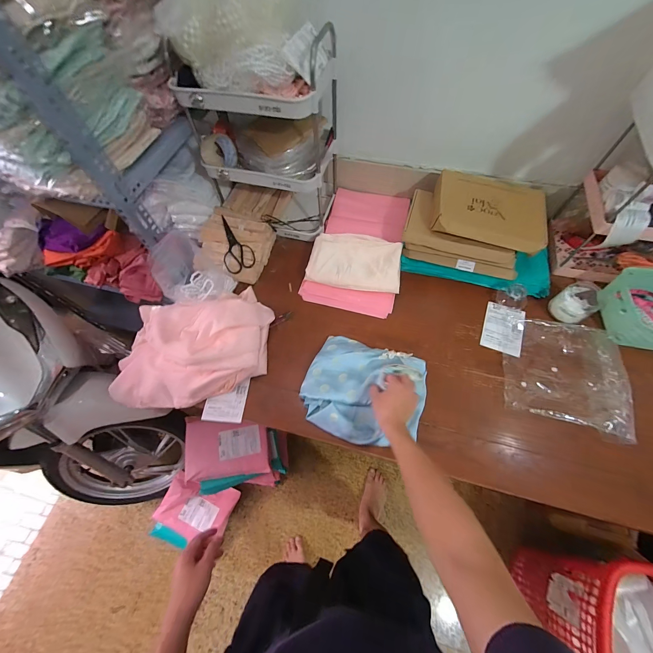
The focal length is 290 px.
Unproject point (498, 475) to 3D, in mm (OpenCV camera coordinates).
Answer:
(383, 333, 639)

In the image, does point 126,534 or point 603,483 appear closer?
point 603,483

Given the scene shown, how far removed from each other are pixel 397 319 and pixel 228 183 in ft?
2.518

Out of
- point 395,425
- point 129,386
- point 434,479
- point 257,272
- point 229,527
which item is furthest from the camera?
point 229,527

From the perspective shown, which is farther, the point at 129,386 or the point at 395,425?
the point at 129,386

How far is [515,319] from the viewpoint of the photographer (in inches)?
31.71

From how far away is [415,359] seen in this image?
2.427 ft

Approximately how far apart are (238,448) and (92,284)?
83.6 centimetres

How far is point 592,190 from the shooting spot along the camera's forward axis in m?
0.772

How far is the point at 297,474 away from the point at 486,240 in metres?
1.214

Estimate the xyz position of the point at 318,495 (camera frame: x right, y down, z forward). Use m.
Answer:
(-0.035, 0.764, 1.295)

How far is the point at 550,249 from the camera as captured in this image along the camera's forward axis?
88.8 centimetres

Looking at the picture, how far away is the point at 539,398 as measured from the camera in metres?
0.680

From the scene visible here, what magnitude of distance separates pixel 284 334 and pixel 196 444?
619 millimetres

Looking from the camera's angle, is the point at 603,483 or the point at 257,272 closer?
the point at 603,483

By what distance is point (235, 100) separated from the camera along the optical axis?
2.164ft

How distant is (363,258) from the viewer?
34.13 inches

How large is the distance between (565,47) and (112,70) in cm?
102.0

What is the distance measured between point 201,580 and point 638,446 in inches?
37.46

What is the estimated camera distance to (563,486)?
0.630 m

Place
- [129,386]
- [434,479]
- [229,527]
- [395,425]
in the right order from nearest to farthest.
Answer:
[434,479]
[395,425]
[129,386]
[229,527]

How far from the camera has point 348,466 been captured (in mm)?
1352

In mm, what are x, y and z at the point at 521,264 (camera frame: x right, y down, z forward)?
(579, -183, 850)
